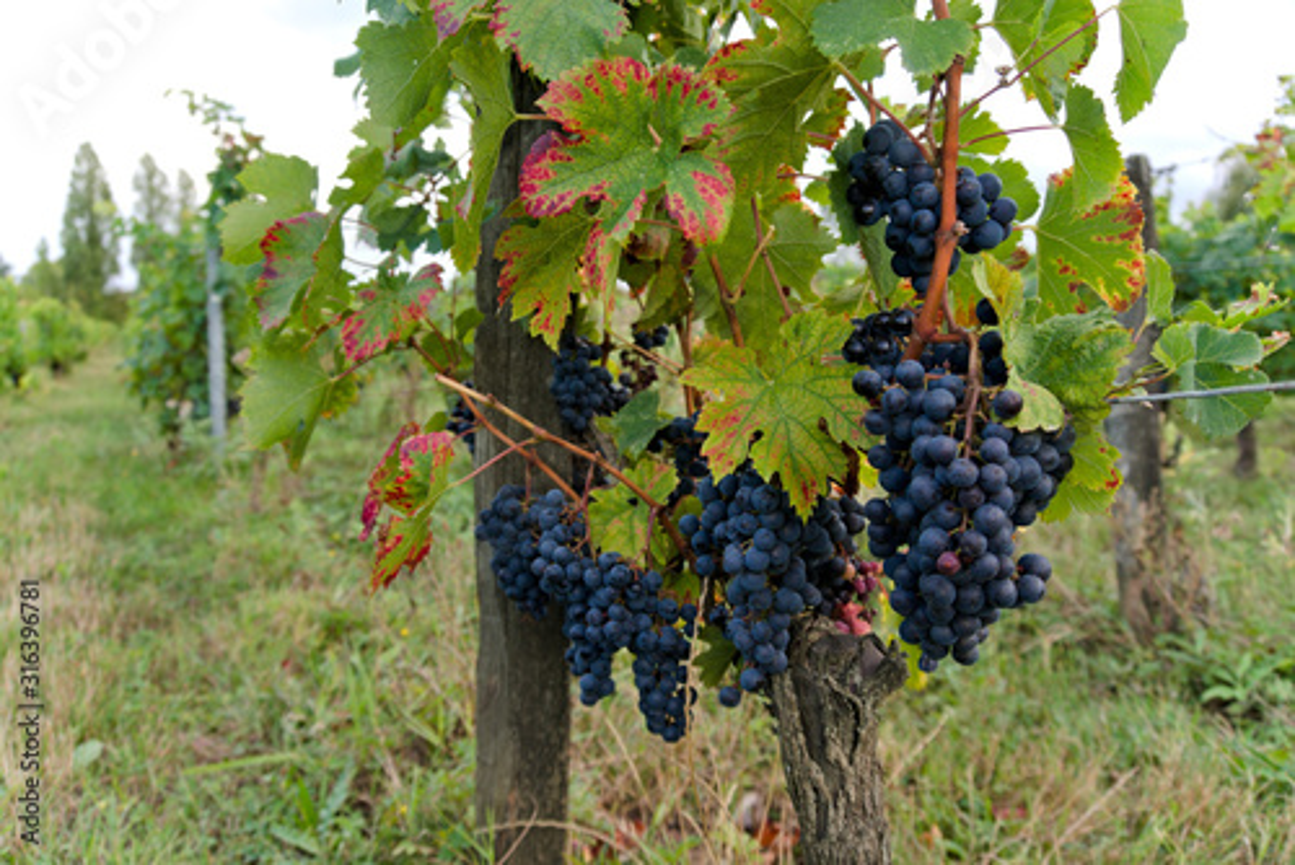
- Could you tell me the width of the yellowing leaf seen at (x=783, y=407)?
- about 11.0 centimeters
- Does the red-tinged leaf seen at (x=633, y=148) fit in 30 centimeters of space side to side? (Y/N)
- Y
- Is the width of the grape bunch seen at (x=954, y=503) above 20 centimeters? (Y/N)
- N
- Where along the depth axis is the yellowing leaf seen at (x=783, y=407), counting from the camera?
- about 58.0 centimeters
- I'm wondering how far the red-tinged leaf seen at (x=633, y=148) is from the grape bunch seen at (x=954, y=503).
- about 26.9 centimeters
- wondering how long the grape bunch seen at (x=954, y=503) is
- about 16.3 centimeters
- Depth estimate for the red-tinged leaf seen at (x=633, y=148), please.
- about 56.9 centimeters
